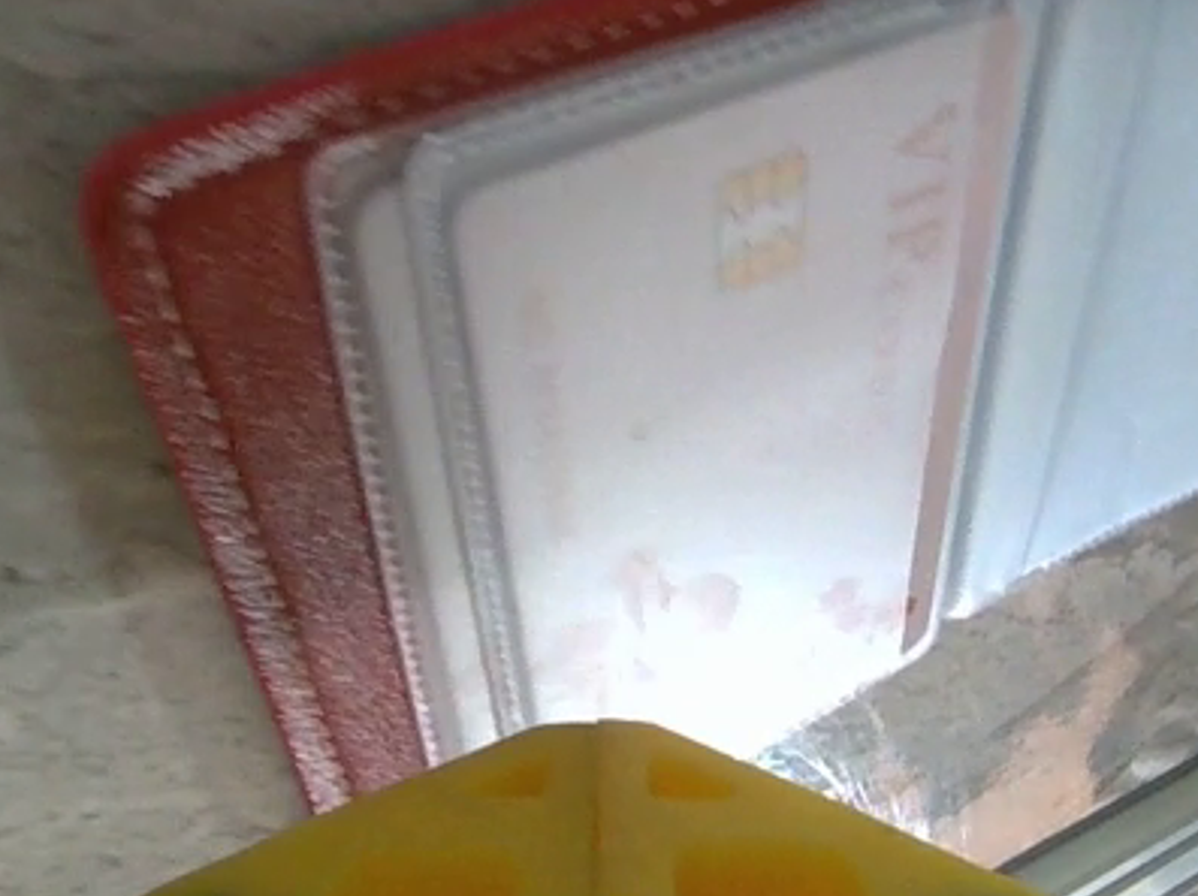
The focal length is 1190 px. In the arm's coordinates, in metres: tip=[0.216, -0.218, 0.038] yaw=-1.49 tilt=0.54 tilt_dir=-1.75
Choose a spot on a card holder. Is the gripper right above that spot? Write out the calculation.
Card holder: pixel (248, 420)
Going straight down, the gripper lands at: (462, 600)
Gap right in the image: about -0.016 m
Gap up in the image: about 0.026 m
Image right, in the arm's axes = (cos(yaw), sin(yaw)) = (cos(-1.49), sin(-1.49)) = (0.081, -0.997)
Image up, in the arm's axes = (-sin(yaw), cos(yaw)) = (0.997, 0.081)
Move = gap right * image right + gap up * image up = -0.016 * (0.081, -0.997) + 0.026 * (0.997, 0.081) = (0.025, 0.018) m
Goal = tip + move = (0.216, -0.218) + (0.025, 0.018) = (0.241, -0.200) m
Length of the move = sqrt(0.025^2 + 0.018^2) = 0.031 m
Lined up (within 0.02 m)? 0.031 >= 0.02, so no
